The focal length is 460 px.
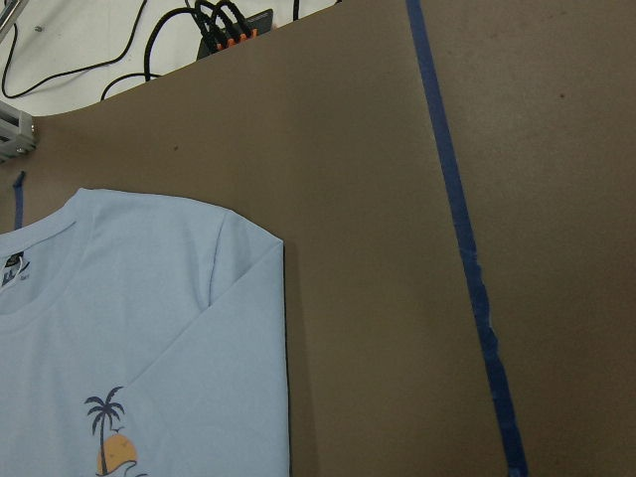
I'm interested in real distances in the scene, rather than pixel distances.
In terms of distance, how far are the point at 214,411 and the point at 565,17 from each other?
0.36 metres

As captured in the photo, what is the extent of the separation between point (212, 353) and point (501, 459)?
0.20 meters

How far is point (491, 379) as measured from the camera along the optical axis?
26.7cm

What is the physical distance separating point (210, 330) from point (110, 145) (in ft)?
0.68

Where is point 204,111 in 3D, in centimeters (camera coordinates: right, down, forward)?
(-9.8, -10.7, 39.2)

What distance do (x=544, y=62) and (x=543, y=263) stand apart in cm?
13.4

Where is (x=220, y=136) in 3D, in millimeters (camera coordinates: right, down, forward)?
(-82, -83, 379)

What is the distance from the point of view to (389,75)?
0.34 metres

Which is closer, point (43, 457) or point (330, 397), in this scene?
point (330, 397)

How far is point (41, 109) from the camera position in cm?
63.8

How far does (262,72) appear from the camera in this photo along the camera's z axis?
37.9 centimetres

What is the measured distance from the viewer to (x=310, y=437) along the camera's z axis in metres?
0.30

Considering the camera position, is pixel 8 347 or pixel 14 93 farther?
pixel 14 93

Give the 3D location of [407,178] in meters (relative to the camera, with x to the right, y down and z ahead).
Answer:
(0.060, -0.040, 0.313)

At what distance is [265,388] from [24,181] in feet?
1.08

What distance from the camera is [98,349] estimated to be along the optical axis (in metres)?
0.37

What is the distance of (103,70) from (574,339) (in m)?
0.62

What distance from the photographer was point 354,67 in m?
0.35

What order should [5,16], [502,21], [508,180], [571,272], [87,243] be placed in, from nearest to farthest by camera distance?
[571,272]
[508,180]
[502,21]
[87,243]
[5,16]

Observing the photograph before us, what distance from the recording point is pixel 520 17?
312mm

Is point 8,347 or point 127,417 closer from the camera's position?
point 127,417

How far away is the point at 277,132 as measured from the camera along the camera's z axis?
1.182ft

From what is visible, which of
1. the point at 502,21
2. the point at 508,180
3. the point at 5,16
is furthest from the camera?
the point at 5,16
